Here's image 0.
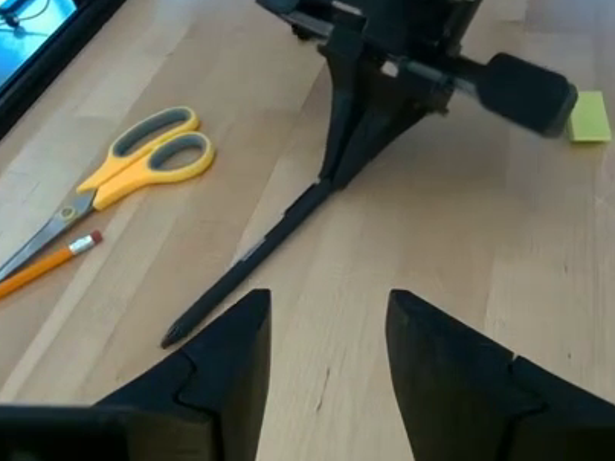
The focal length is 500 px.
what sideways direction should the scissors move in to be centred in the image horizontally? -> Right
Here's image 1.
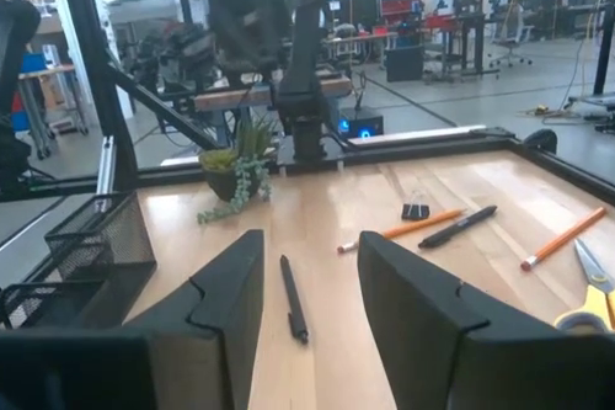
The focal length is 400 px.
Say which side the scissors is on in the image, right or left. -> Right
